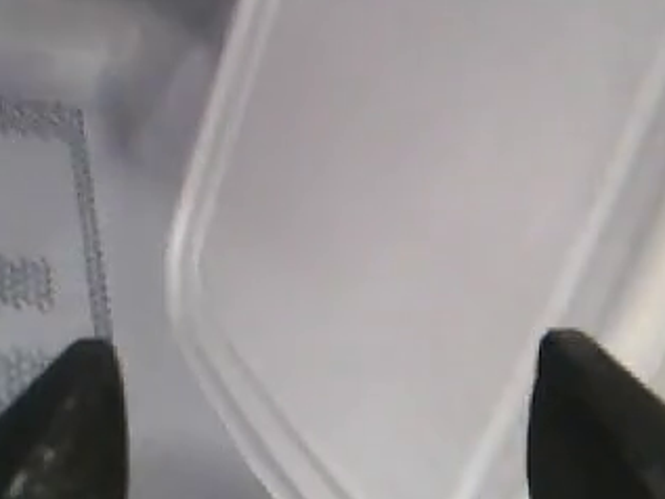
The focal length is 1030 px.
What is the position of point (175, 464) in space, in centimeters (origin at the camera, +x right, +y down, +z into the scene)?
(-4.3, 5.8, 29.0)

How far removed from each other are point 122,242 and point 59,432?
258 mm

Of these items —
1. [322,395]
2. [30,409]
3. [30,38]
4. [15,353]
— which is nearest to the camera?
[30,409]

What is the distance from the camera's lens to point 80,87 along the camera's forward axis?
39.3 cm

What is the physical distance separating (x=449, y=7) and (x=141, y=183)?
0.697ft

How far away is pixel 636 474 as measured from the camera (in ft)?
0.29

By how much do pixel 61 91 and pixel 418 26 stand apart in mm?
234

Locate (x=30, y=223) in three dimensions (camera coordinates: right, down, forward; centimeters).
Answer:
(-9.9, -0.9, 33.9)

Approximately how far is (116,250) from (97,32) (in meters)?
0.10

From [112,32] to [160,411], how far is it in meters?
0.17

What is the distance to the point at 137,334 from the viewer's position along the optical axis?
32.2 centimetres

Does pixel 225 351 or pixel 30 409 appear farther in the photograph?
pixel 225 351

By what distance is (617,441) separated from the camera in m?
0.09

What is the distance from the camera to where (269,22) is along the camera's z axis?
0.23m

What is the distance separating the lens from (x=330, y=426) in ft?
0.65

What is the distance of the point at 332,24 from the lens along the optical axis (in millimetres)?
207

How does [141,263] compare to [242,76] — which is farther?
[141,263]

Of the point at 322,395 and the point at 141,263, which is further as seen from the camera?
the point at 141,263

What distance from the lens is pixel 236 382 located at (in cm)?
22.6

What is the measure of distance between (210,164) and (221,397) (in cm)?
5.3

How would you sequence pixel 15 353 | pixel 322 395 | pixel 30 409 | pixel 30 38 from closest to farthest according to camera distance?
pixel 30 409
pixel 322 395
pixel 15 353
pixel 30 38

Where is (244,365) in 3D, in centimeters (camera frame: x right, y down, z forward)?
(-1.9, 2.4, 22.3)

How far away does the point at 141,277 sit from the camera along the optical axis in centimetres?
34.0
